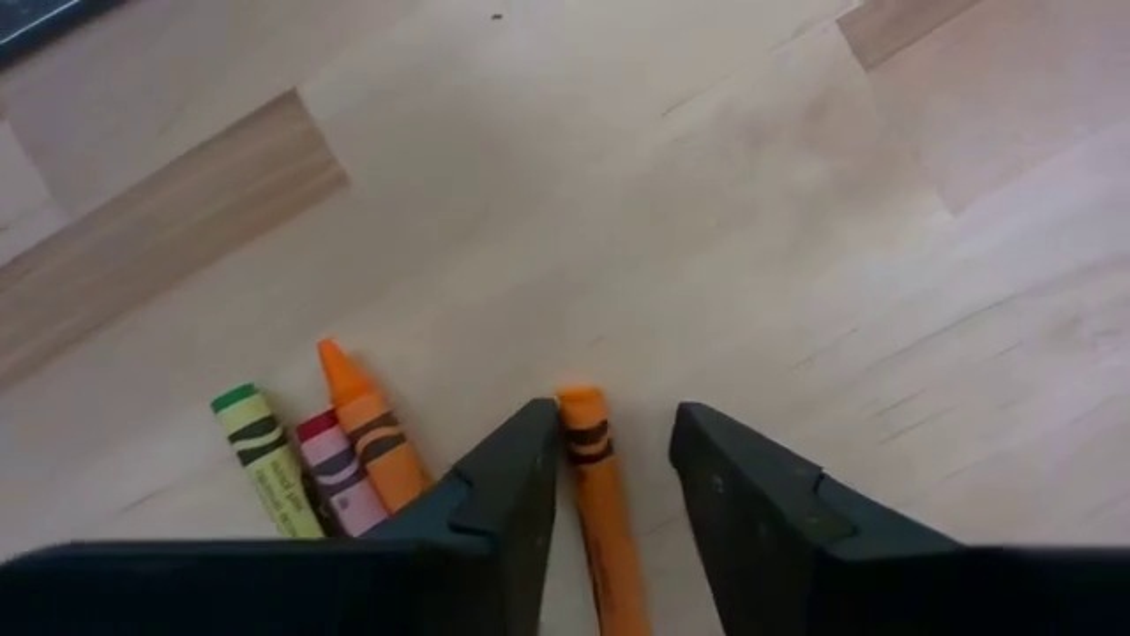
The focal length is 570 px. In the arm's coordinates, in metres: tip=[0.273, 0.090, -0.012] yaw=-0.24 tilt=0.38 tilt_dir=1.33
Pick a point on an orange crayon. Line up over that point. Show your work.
Orange crayon: pixel (610, 545)
Where the gripper would land: (622, 422)
Offset right in the image ≈ -0.003 m
Offset up in the image ≈ -0.022 m
Image right, in the arm's axes = (cos(yaw), sin(yaw)) = (cos(-0.24), sin(-0.24)) = (0.971, -0.238)
Image up, in the arm's axes = (-sin(yaw), cos(yaw)) = (0.238, 0.971)
Move = offset right · image right + offset up · image up = -0.003 · (0.971, -0.238) + (-0.022) · (0.238, 0.971) = (-0.008, -0.021) m
Goal = tip + move = (0.273, 0.090) + (-0.008, -0.021) = (0.265, 0.069) m
Length of the move = √((-0.008)² + (-0.021)²) = 0.022 m
Lined up before the move (within 0.02 m)? 0.022 ≥ 0.02, so no
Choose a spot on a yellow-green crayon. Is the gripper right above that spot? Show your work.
Yellow-green crayon: pixel (241, 408)
Where the gripper would land: (622, 422)
Offset right in the image ≈ -0.071 m
Offset up in the image ≈ 0.003 m
Image right, in the arm's axes = (cos(yaw), sin(yaw)) = (cos(-0.24), sin(-0.24)) = (0.971, -0.238)
Image up, in the arm's axes = (-sin(yaw), cos(yaw)) = (0.238, 0.971)
Move = offset right · image right + offset up · image up = -0.071 · (0.971, -0.238) + 0.003 · (0.238, 0.971) = (-0.068, 0.020) m
Goal = tip + move = (0.273, 0.090) + (-0.068, 0.020) = (0.205, 0.110) m
Length of the move = √((-0.068)² + 0.020²) = 0.071 m
Lined up (within 0.02 m)? 0.071 ≥ 0.02, so no
